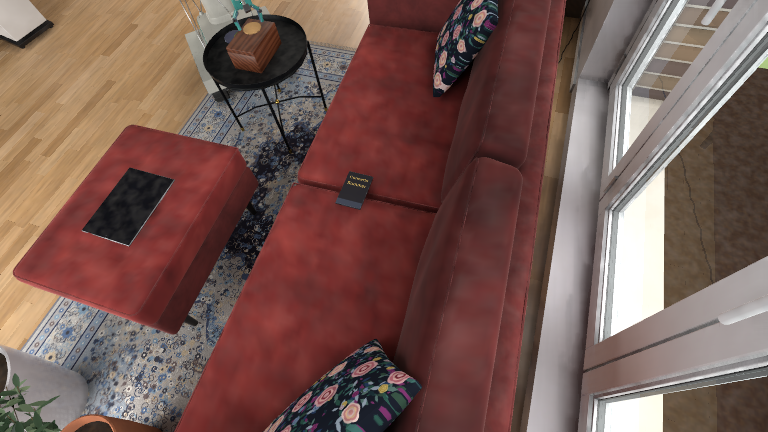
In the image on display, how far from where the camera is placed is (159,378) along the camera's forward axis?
153.2cm

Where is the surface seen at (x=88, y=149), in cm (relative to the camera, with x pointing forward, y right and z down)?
(214.8, -160.0, -36.0)

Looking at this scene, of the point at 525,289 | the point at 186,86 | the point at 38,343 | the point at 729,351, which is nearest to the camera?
the point at 729,351

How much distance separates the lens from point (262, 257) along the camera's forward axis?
1.268 m

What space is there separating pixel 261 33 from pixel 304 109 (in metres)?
0.549

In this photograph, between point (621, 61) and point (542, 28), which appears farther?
point (621, 61)

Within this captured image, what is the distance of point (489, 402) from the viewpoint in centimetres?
78.9

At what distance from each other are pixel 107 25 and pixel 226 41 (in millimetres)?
1539

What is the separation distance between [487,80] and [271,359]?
99.1 centimetres

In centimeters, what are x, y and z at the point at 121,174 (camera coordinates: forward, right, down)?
(148.0, -97.9, -15.5)

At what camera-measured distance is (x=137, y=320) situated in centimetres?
124.8

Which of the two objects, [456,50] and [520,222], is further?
[456,50]

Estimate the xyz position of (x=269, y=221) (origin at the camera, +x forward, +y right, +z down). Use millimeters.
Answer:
(1839, -531, 25)

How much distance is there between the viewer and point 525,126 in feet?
3.410

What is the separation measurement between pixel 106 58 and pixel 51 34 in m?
0.564

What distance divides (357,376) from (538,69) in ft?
3.172

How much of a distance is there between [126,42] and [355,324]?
2590mm

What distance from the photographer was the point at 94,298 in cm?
125.6

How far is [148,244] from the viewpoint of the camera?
1.327 meters

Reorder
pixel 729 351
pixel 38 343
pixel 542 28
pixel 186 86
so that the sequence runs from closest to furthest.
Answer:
pixel 729 351 < pixel 542 28 < pixel 38 343 < pixel 186 86

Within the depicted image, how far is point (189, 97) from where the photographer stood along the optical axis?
2.289 metres

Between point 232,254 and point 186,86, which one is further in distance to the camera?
point 186,86

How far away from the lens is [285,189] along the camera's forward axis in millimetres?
1920
